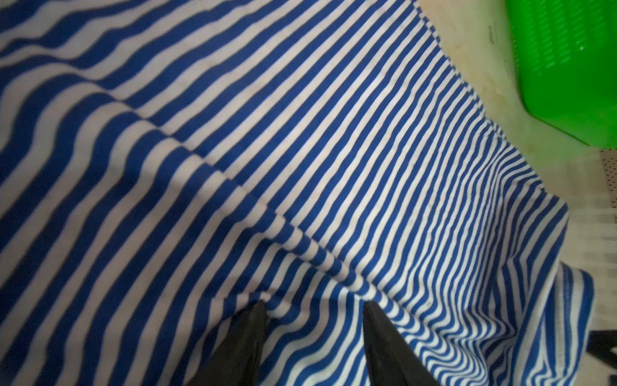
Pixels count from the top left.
do i go right to grab the striped cloth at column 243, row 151? Yes or no?
No
How far apart sideways are the gripper tips and the green basket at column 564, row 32, and in what direction in centimeters? A rough figure will do.
27 right
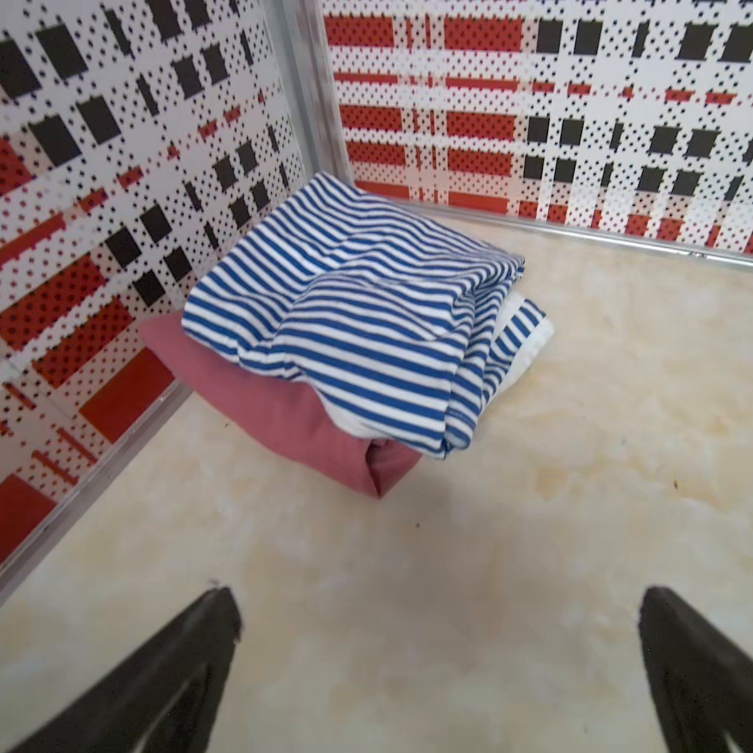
do i go right to grab the striped cloth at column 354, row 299? Yes or no?
No
